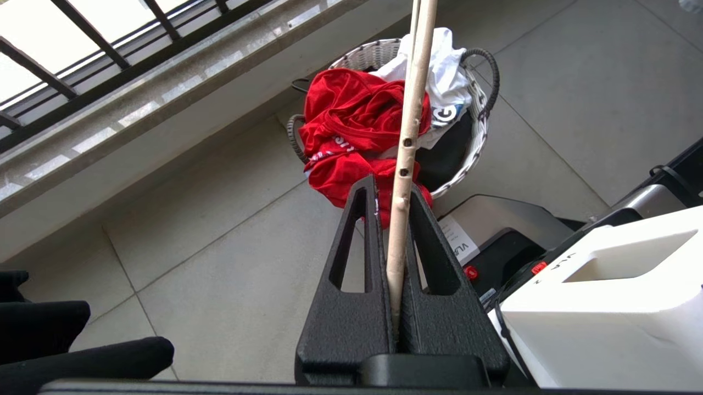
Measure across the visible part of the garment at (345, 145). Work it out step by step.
Real size ≈ 15.7 cm
Edge pixels: (301, 140), (384, 150)
Size in pixels = √((384 − 301)² + (150 − 140)²) = 84 px
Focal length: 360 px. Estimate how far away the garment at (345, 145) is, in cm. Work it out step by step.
Depth = focal length × real size / size in pixels = 360 × 15.7 / 84 = 67.3 cm
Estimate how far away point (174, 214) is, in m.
1.039
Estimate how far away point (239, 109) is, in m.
1.015
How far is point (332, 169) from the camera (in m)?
0.646
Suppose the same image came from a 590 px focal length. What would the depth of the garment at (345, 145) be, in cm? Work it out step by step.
Depth = focal length × real size / size in pixels = 590 × 15.7 / 84 = 110.3 cm
